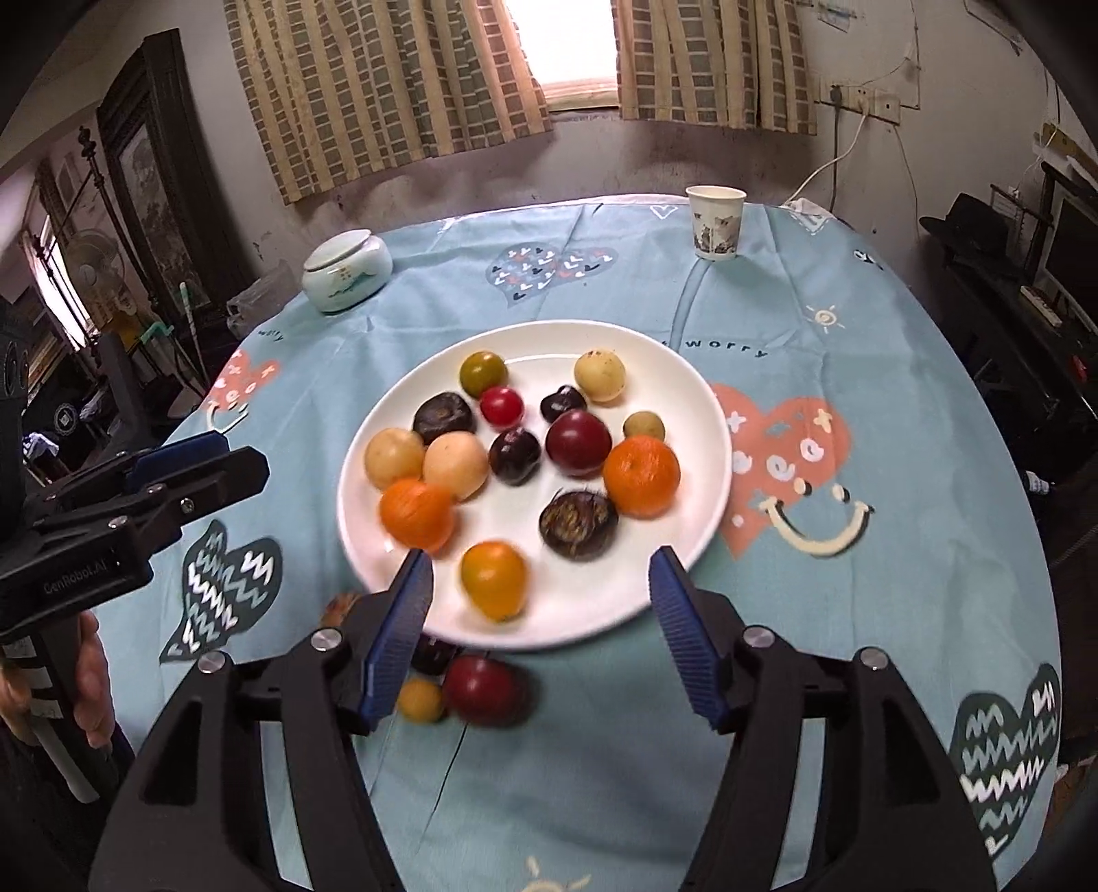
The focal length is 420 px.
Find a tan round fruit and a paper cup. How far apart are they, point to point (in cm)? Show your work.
Tan round fruit: pixel (455, 462), depth ≈ 26.2 cm
Paper cup: pixel (714, 206), depth ≈ 38.6 cm
Gap across the image ≈ 37.2 cm
Depth gap = 38.6 - 26.2 = 12.4 cm
Total distance = sqrt(gap across the image^2 + depth gap^2) = sqrt(37.2^2 + 12.4^2) = 39.2 cm
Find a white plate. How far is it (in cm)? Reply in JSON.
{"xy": [574, 602], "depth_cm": 21.6}
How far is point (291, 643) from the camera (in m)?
0.227
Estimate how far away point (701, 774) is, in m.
0.148
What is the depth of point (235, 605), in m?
0.250
